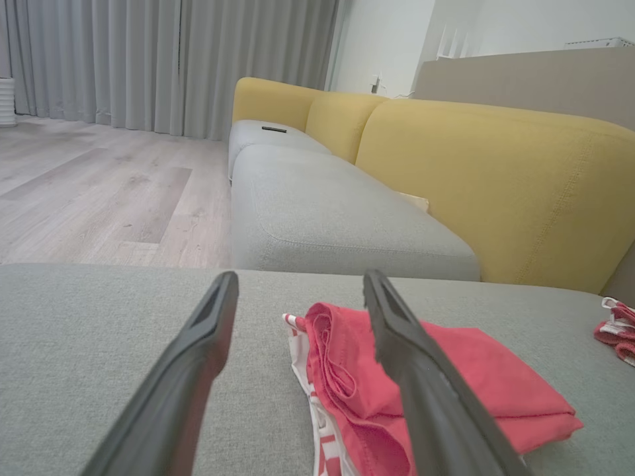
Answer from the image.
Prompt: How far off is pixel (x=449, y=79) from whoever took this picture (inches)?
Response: 61.9 in.

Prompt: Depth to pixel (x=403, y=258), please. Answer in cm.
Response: 71.3 cm.

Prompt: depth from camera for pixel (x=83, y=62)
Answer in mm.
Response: 2934 mm.

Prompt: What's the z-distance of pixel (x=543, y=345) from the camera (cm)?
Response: 38.2 cm.

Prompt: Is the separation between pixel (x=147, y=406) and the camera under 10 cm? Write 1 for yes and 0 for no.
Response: 1

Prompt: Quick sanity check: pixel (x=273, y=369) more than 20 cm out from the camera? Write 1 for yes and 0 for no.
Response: 1

